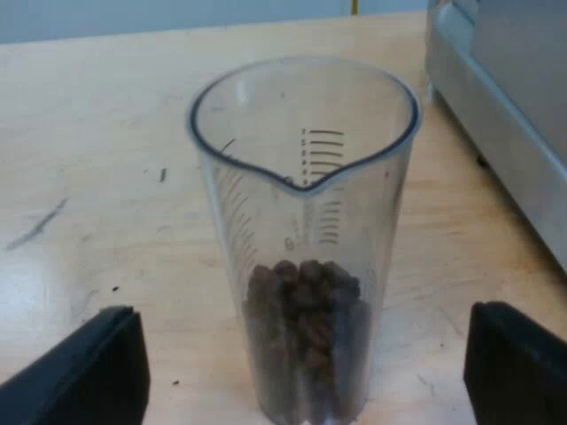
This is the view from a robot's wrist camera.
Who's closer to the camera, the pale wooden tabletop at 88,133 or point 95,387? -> I'd say point 95,387.
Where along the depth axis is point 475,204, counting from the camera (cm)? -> 27 cm, roughly.
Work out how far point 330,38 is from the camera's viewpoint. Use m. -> Depth: 0.43 m.
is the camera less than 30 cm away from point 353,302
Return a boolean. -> True
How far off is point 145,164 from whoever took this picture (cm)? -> Looks like 31 cm.
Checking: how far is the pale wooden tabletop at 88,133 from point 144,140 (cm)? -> I get 4 cm.
